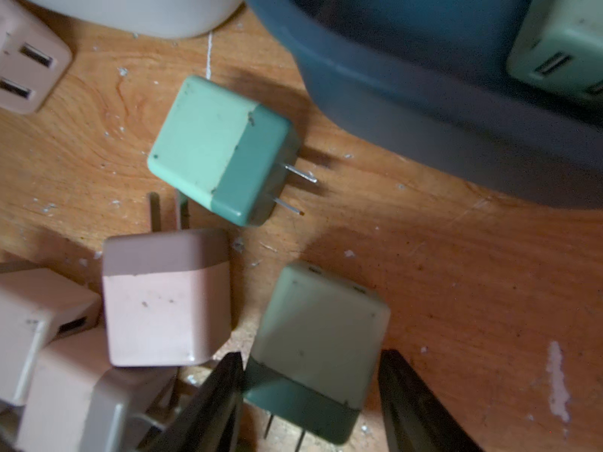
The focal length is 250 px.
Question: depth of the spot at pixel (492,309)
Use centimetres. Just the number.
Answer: 10.1

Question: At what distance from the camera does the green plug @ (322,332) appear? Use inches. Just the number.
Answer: 3.2

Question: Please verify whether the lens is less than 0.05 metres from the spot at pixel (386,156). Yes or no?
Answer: No.

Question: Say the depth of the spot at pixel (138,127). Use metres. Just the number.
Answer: 0.128

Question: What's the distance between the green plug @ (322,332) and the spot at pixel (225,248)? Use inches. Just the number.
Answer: 2.1

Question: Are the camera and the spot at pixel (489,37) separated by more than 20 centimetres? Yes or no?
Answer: No.

